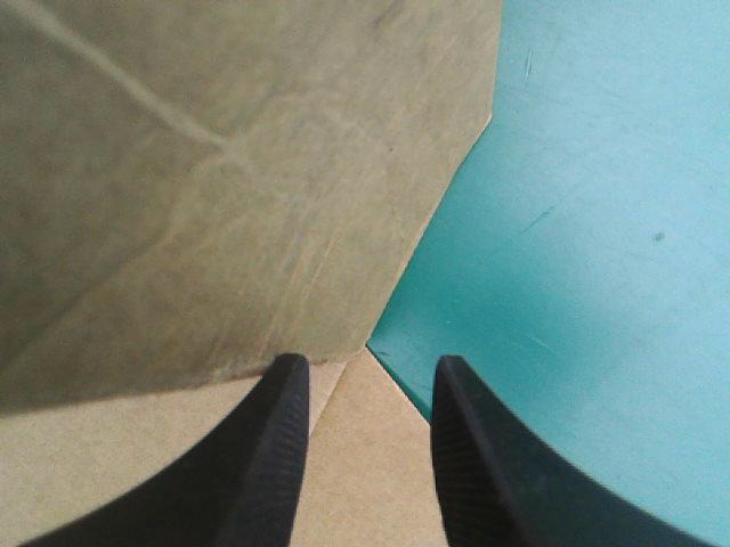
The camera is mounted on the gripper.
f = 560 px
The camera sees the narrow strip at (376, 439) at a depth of 221 mm.
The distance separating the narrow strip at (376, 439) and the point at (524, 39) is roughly 160 mm.
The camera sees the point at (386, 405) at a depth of 220 mm.
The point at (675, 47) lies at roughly 193 mm from the camera.
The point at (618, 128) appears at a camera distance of 198 mm.
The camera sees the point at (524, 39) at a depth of 205 mm.
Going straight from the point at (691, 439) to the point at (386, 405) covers 107 mm.
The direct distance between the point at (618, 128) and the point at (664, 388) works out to 92 mm.
